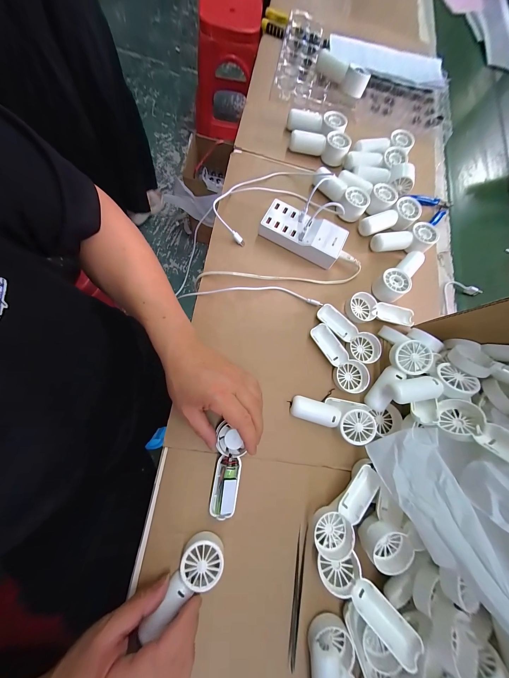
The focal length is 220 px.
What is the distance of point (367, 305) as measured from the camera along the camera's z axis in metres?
0.362

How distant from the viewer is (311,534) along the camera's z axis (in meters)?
0.277

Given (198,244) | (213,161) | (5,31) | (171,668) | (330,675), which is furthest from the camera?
(198,244)

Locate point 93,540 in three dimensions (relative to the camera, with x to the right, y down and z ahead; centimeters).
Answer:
(-24.5, 30.5, 33.1)

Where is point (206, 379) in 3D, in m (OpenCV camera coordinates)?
(-0.054, 0.045, 0.245)

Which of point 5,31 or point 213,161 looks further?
point 213,161

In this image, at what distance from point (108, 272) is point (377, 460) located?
1.327 ft

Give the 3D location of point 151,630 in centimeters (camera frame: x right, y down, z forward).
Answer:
(-10.2, 29.0, 21.8)

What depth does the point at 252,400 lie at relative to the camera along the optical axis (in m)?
0.259

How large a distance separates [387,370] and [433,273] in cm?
27.9

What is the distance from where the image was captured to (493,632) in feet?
0.772

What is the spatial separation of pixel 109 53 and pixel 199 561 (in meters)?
1.042

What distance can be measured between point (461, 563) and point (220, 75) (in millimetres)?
1883

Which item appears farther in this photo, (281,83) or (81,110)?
(81,110)

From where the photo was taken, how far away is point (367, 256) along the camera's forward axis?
394mm

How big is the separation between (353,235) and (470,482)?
0.387 metres

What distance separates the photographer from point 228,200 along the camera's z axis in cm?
38.1

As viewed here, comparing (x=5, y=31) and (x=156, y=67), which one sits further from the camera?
(x=156, y=67)

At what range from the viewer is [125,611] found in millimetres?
217

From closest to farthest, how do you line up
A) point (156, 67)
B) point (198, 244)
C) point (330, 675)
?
1. point (330, 675)
2. point (198, 244)
3. point (156, 67)

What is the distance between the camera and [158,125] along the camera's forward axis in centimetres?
124.9

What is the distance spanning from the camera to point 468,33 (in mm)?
664

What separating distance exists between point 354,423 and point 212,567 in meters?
0.233
